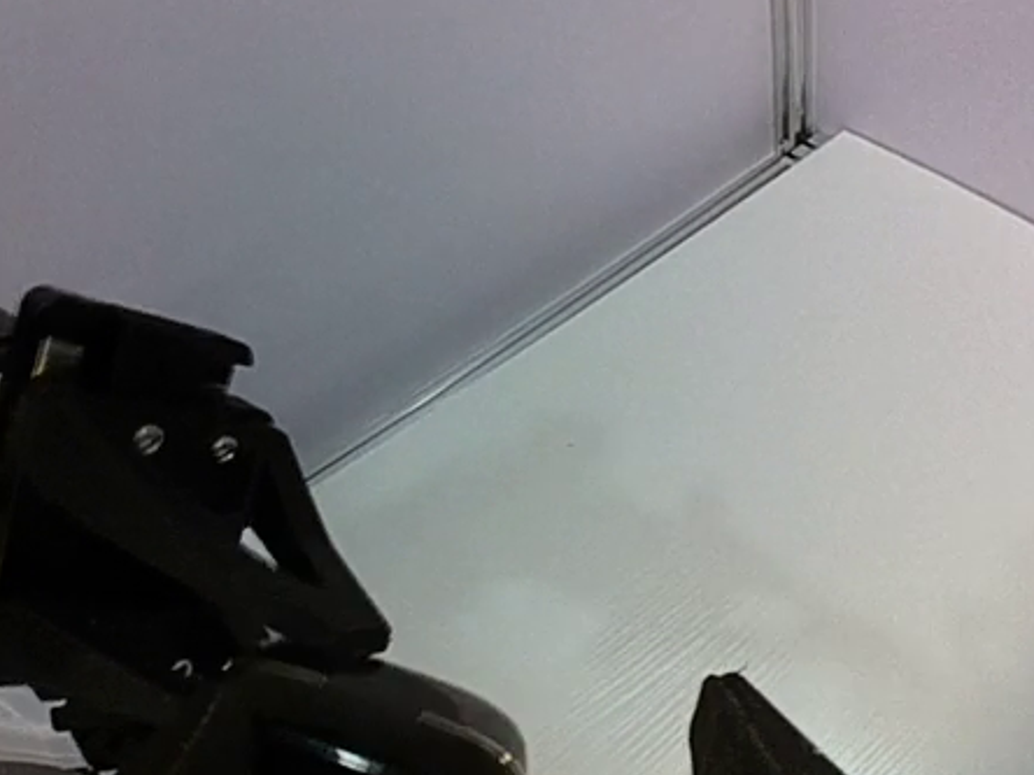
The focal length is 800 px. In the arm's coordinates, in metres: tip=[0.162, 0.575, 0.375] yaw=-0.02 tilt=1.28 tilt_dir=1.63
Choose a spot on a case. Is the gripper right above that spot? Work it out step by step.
Case: at (394, 762)
Spot straight below the gripper: (479, 732)
Offset right in the image: about -0.011 m
Offset up in the image: about -0.004 m
Image right, in the arm's axes = (cos(yaw), sin(yaw)) = (cos(-0.02), sin(-0.02)) = (1.000, -0.020)
Image up, in the arm's axes = (-sin(yaw), cos(yaw)) = (0.020, 1.000)
Move = offset right * image right + offset up * image up = -0.011 * (1.000, -0.020) + (-0.004) * (0.020, 1.000) = (-0.011, -0.004) m
New position = tip + move = (0.162, 0.575) + (-0.011, -0.004) = (0.151, 0.571) m
Length of the move = sqrt((-0.011)^2 + (-0.004)^2) = 0.012 m
Lined up (within 0.02 m)? 0.012 < 0.02, so yes
